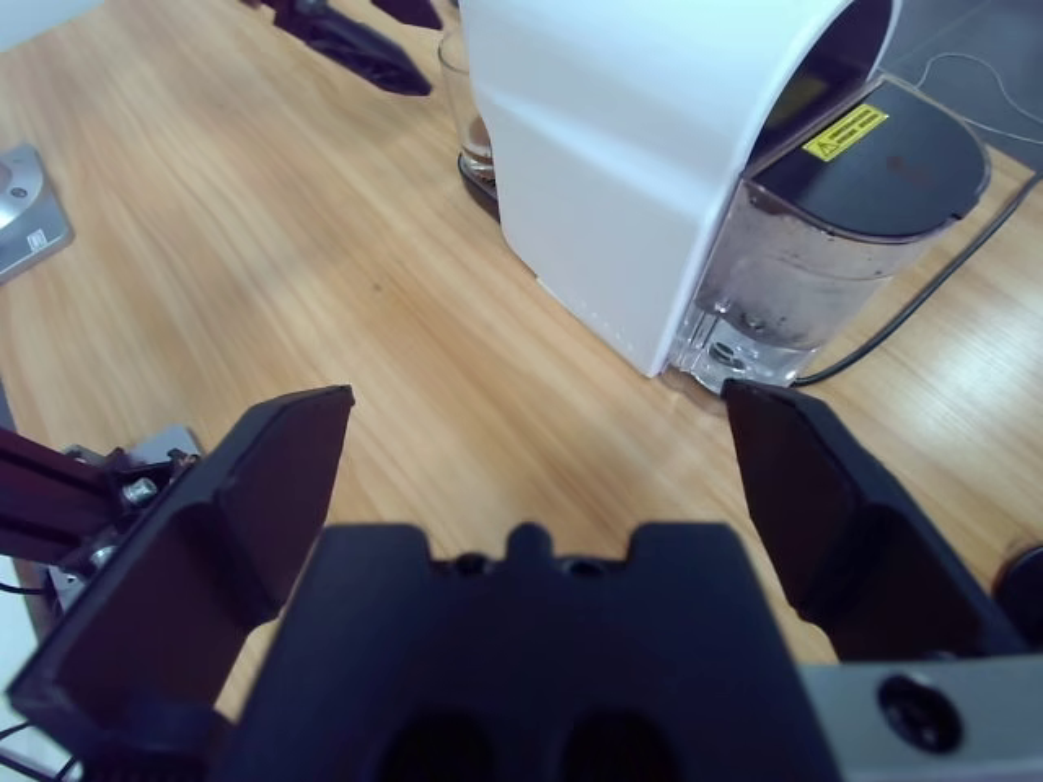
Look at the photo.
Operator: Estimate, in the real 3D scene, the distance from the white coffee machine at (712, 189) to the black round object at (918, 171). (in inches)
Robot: ~3.1 inches
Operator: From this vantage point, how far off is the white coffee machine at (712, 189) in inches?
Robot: ~8.0 inches
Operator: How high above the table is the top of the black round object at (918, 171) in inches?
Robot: ~6.6 inches
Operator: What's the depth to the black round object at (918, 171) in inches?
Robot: ~7.5 inches
